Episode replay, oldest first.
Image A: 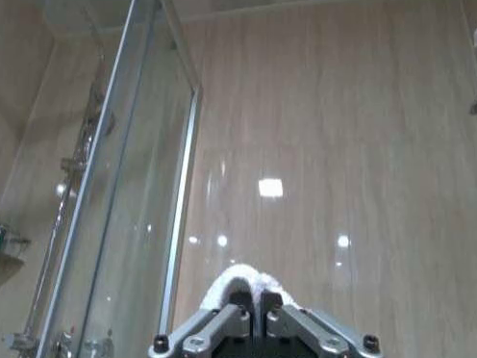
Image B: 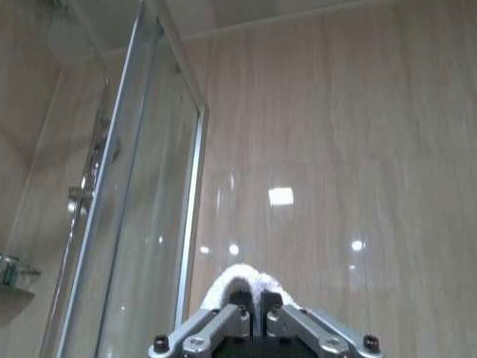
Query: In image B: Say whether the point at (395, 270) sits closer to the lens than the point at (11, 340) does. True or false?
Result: True
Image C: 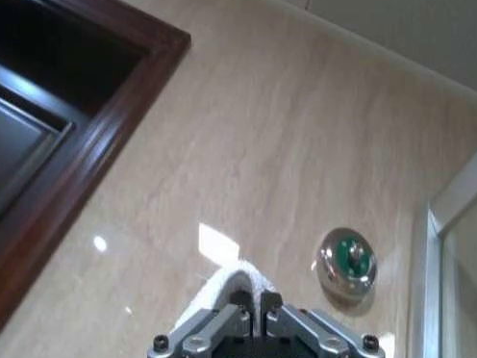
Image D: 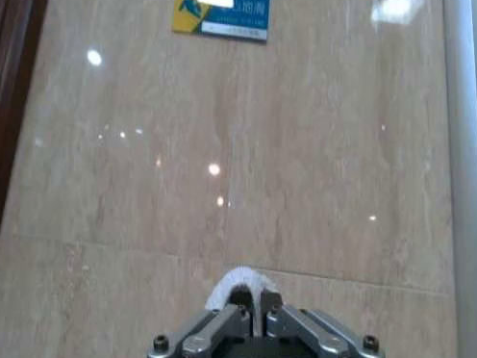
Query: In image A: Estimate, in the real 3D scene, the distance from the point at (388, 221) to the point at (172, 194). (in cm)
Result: 73.0 centimeters
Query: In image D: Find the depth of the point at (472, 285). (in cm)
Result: 31.3 centimeters
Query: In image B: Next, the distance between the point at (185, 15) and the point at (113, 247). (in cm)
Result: 96.1 centimeters
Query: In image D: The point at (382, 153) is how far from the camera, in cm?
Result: 36.4 centimeters
